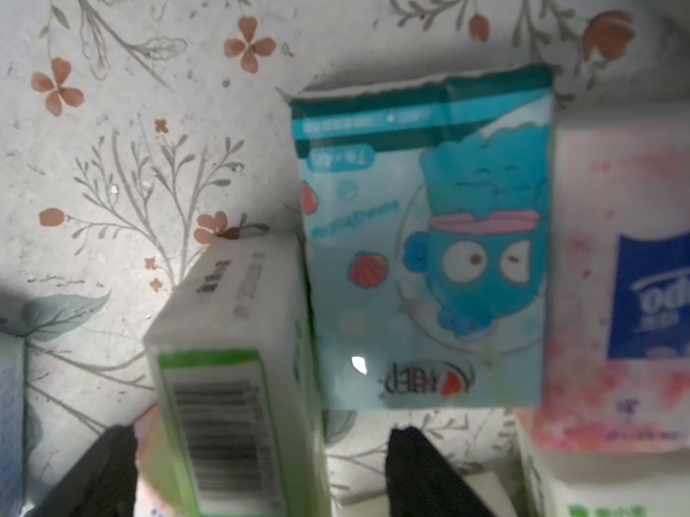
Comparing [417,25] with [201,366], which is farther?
[417,25]

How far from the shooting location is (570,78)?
0.12m

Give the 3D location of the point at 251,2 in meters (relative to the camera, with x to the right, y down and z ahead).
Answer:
(-0.025, -0.063, 0.102)

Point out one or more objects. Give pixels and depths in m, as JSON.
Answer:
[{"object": "pink packet", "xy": [689, 282], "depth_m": 0.106}, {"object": "teal packet", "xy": [426, 242], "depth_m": 0.099}, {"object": "green packet", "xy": [237, 360], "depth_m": 0.076}]

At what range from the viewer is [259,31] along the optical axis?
10.5 cm

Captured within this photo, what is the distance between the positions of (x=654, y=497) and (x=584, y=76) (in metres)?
0.10

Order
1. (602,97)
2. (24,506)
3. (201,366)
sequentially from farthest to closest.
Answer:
(24,506) > (602,97) > (201,366)

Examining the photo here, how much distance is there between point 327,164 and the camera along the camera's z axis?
9.2cm

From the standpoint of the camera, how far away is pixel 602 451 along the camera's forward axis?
12.5cm

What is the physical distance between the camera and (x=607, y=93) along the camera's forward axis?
0.394ft

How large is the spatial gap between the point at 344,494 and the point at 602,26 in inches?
6.04

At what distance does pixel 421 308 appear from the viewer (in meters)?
0.10

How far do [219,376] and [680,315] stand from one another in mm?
99

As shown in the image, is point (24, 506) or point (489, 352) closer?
point (489, 352)

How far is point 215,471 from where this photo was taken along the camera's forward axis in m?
0.09

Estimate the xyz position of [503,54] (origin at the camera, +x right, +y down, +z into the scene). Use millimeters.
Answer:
(40, -50, 114)

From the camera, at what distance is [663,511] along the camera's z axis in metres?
0.13

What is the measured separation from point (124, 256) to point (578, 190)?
120 mm
